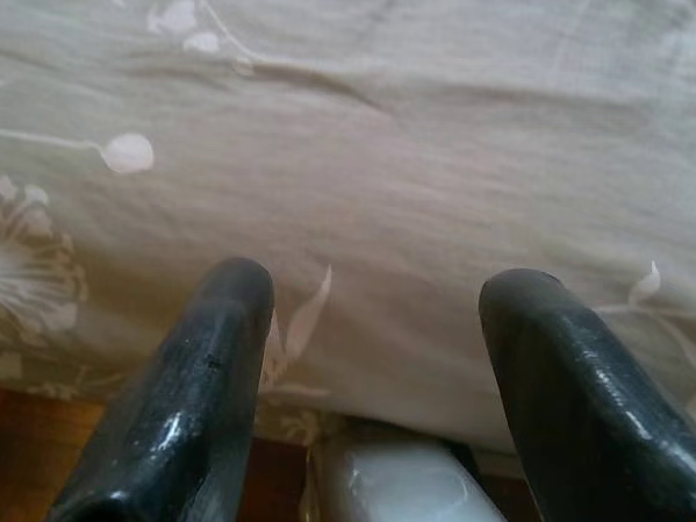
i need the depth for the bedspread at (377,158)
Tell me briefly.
Roughly 20.3 centimetres.
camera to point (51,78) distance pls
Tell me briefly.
20.5 centimetres or so.
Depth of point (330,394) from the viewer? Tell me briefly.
Depth: 20.6 centimetres.
